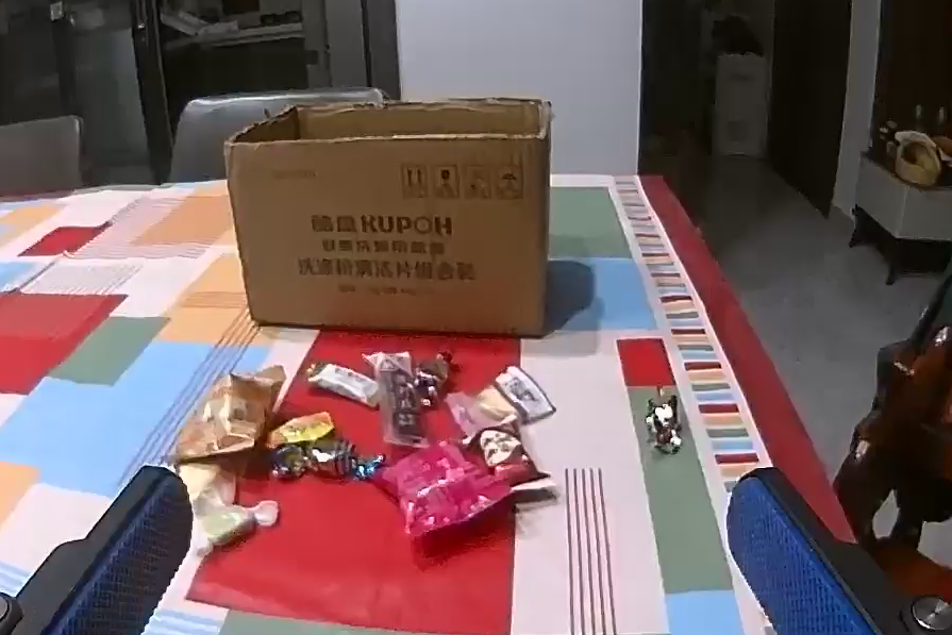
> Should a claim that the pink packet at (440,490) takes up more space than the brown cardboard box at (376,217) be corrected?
Yes
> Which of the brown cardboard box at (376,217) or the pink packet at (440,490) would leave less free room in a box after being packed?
The brown cardboard box
